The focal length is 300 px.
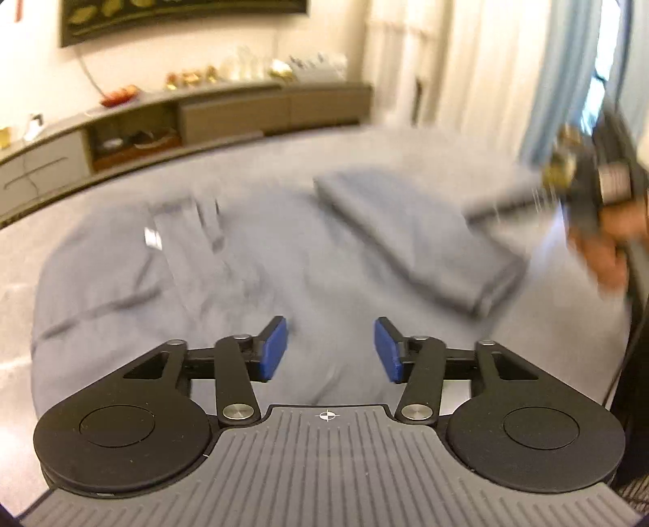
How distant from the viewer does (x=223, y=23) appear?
126.6cm

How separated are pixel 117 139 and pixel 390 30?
5.718 feet

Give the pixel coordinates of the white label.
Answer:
(153,238)

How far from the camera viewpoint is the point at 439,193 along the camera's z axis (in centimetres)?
46.1

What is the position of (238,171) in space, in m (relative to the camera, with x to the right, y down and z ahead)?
(-0.154, -0.141, 0.471)

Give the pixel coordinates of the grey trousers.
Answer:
(170, 292)

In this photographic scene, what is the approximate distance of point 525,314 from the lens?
26.6cm

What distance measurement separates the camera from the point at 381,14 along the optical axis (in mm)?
1476

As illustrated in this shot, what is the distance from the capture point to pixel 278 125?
1526 mm

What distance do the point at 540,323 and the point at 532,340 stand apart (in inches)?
1.21

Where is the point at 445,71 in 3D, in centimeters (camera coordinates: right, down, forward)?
(79.6, -129.8, 172.9)

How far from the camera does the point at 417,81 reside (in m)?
1.811

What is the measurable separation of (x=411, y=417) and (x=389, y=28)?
2.122m

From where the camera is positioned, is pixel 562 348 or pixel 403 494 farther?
pixel 562 348

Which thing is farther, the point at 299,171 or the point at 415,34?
the point at 415,34

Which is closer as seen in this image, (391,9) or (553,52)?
(553,52)

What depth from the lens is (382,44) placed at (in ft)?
5.247

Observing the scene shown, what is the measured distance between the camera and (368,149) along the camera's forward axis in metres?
0.585

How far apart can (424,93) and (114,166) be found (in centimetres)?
203.5
